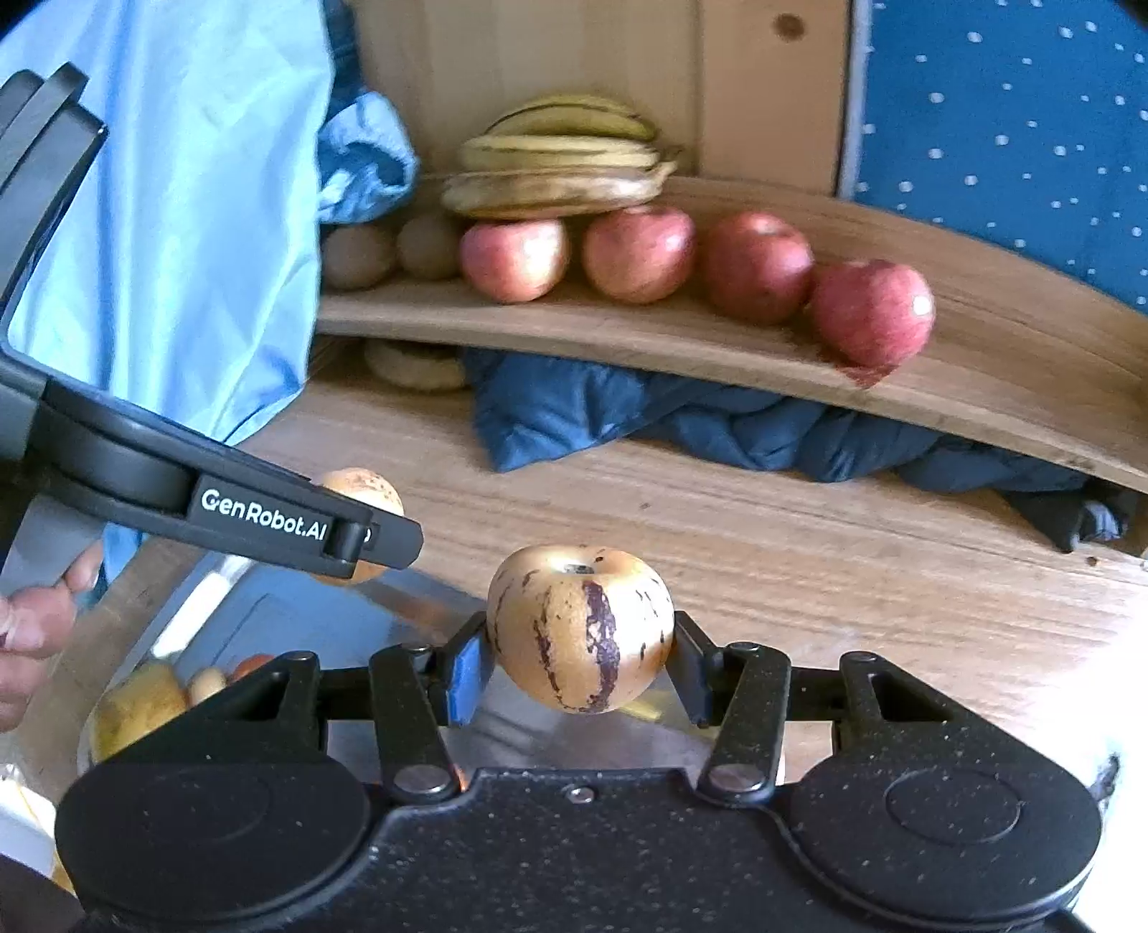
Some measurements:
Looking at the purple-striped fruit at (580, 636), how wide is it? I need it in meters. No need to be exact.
approximately 0.04 meters
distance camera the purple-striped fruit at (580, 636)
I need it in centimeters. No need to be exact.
approximately 11 centimeters
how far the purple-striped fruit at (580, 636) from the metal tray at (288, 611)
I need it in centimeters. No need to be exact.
approximately 20 centimeters
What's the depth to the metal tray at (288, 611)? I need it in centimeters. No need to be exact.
approximately 24 centimeters
